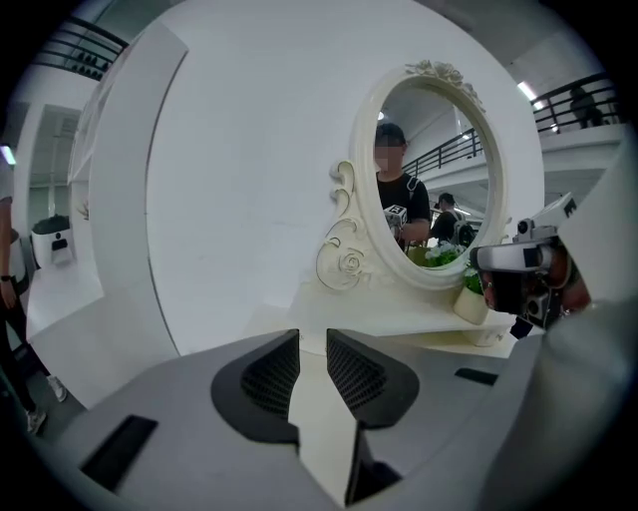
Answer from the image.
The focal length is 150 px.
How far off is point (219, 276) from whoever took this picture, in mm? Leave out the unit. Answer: 445
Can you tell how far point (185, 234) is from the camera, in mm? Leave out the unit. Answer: 425
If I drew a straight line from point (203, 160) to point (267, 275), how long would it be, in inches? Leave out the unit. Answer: 16.7
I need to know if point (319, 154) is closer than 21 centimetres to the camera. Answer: No
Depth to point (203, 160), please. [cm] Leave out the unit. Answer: 35.9
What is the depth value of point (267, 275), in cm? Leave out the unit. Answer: 42.4
